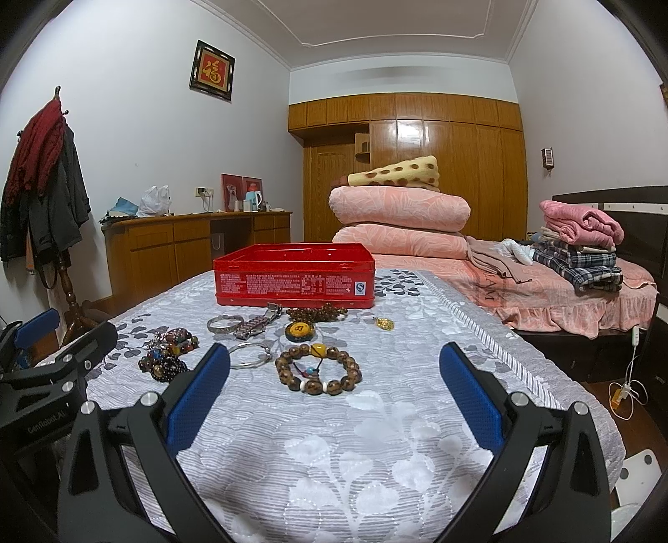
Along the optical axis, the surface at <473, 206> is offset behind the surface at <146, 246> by 1.70 m.
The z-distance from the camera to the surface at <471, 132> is 2.80 m.
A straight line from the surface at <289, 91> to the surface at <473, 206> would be 3.44 m long.
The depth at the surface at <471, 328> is 0.28 m.
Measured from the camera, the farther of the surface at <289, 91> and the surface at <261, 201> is the surface at <289, 91>.
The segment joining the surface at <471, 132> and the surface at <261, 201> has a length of 2.95 m.
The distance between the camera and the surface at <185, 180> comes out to 2.03 m.
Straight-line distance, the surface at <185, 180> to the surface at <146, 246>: 1.02 m.
